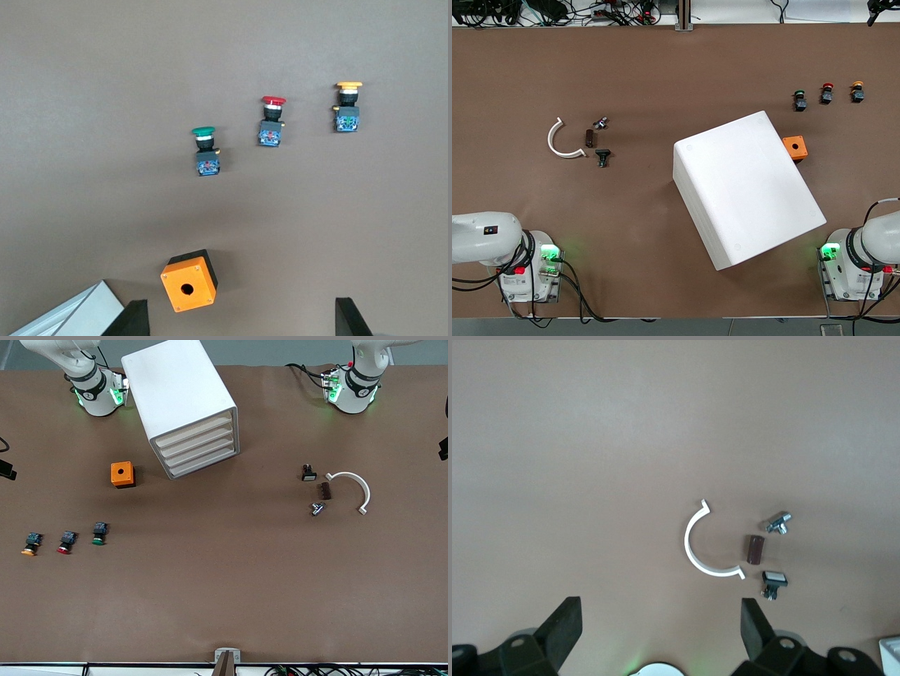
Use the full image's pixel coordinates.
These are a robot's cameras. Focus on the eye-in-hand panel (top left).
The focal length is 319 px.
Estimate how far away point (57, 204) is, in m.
0.57
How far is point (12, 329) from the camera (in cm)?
63.3
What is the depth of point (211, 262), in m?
0.60
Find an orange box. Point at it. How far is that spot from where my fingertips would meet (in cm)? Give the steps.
Where the fingertips would meet: at (241, 304), depth: about 16.4 cm
Orange box: at (189, 281), depth: about 53.8 cm
Ahead = object depth - fingertip depth = 53.8 - 16.4 = 37.4 cm
Right of the fingertips: about -11.3 cm
Down from the fingertips: about 9.8 cm
Distance = sqrt(ahead^2 + right^2 + down^2) = sqrt(37.4^2 + (-11.3)^2 + 9.8^2) = 40.3 cm
